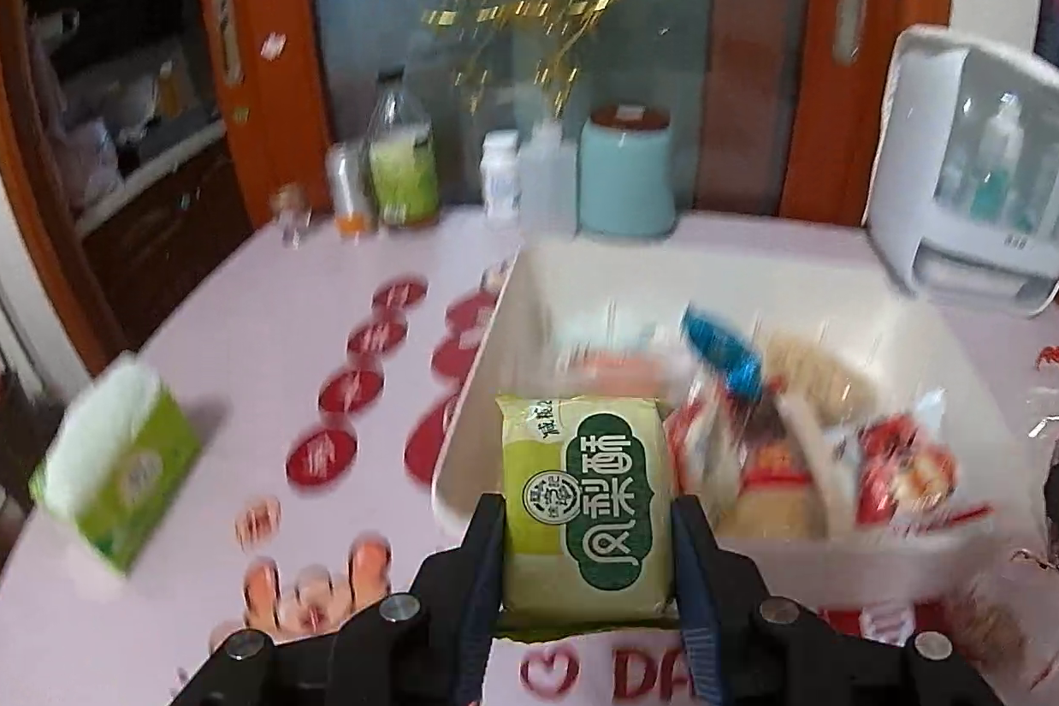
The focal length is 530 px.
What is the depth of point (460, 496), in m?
0.230
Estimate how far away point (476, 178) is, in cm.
64.6
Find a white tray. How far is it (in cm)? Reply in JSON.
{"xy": [885, 333], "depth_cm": 38.4}
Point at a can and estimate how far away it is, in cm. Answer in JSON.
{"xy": [353, 213], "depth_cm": 56.1}
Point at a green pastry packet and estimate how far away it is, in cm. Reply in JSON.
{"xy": [586, 464], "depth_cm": 12.0}
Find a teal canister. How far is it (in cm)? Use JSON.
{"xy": [624, 143], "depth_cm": 48.8}
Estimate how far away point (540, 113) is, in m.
0.584
